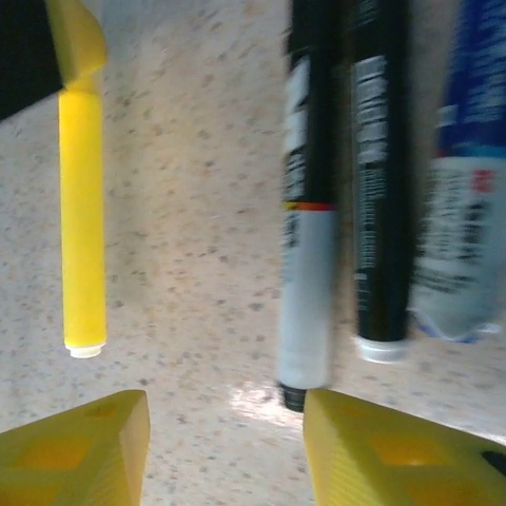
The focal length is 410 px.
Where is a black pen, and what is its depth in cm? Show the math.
Pixel: (378, 190)
Endpoints: (354, 181), (410, 180)
Span in the image = sqrt((410 - 354)**2 + (181 - 180)**2) = 56 px
Real span ~ 1.4 cm
Distance = focal length * real span / span in the image = 410 * 1.4 / 56 = 10.2 cm
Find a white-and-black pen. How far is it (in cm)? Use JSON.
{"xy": [308, 232], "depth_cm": 12.0}
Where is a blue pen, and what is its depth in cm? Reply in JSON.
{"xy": [473, 158], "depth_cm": 9.1}
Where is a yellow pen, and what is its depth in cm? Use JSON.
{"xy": [82, 211], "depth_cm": 15.2}
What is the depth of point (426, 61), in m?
0.110
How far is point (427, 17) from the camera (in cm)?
10.8
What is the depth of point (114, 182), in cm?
17.9
